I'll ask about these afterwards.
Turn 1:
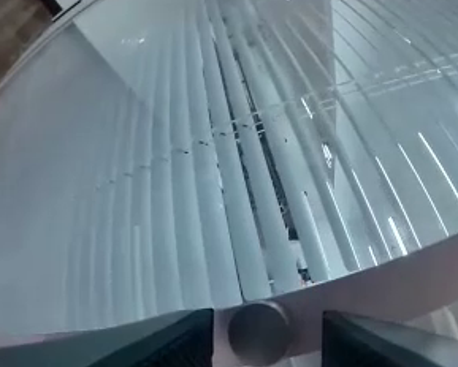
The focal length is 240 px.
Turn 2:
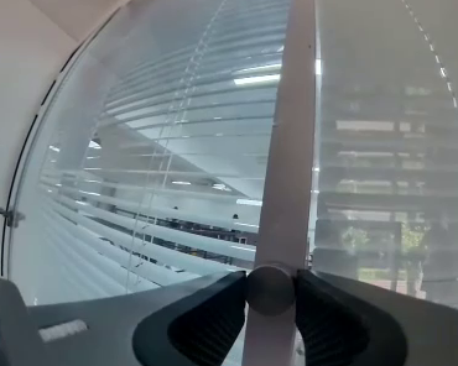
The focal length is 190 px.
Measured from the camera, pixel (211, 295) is 3 inches away.
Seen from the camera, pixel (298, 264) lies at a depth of 4 inches.
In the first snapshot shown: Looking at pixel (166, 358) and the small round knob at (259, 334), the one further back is the small round knob at (259, 334).
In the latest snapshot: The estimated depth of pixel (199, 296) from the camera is 3 inches.
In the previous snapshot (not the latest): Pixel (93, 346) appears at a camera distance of 2 inches.
